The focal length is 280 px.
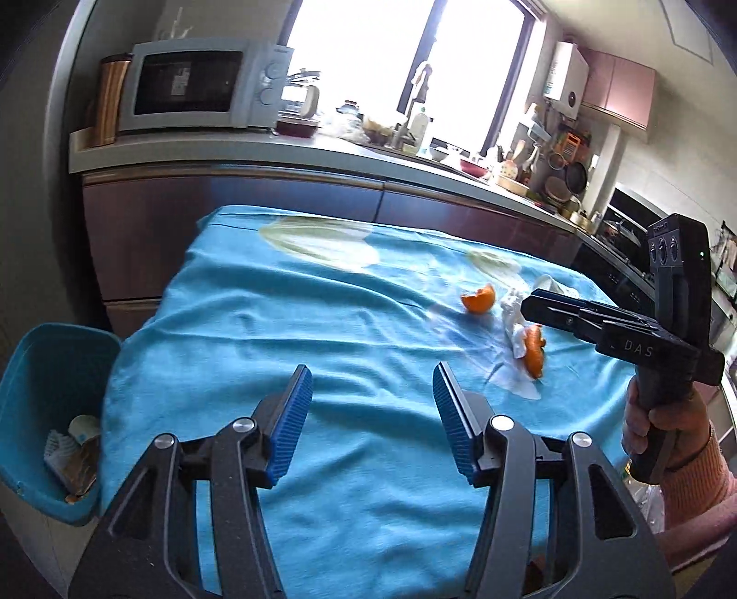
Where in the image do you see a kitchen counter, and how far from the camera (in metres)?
(322, 152), 0.544 metres

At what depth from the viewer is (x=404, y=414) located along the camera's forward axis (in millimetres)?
174

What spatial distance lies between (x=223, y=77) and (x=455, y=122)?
1.340m

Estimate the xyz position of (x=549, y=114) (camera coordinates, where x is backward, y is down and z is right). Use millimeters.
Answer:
(-1357, -1258, 1221)

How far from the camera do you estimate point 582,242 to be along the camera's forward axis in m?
1.305

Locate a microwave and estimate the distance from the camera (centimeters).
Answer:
(198, 85), 44.0 centimeters

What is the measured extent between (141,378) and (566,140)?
2433 millimetres

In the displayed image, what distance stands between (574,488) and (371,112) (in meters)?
1.235

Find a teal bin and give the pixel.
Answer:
(50,368)

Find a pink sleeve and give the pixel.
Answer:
[697,485]

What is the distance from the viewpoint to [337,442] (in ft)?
0.493

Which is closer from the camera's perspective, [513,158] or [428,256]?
[428,256]

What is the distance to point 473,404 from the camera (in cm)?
8.8

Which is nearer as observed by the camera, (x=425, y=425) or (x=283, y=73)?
(x=425, y=425)

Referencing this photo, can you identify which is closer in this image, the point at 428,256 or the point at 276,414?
the point at 276,414

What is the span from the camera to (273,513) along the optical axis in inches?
4.11

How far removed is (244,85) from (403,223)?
559mm

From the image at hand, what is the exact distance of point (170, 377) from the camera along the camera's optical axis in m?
0.142

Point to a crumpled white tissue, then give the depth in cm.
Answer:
(511,311), 28.4 cm

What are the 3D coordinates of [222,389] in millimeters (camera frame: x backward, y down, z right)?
(-151, 57, -92)

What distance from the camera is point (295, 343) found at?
0.204 meters

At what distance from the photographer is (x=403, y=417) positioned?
173 mm

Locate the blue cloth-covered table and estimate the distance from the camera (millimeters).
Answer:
[276, 322], 217 millimeters
